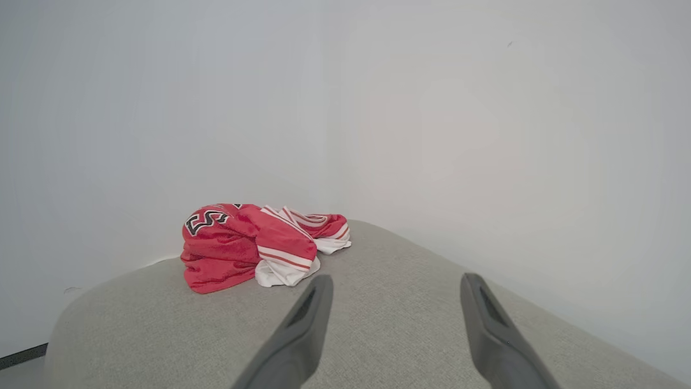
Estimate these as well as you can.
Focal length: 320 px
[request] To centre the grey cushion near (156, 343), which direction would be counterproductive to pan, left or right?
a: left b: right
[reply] b
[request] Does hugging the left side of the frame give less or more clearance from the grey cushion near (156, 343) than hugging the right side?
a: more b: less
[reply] b
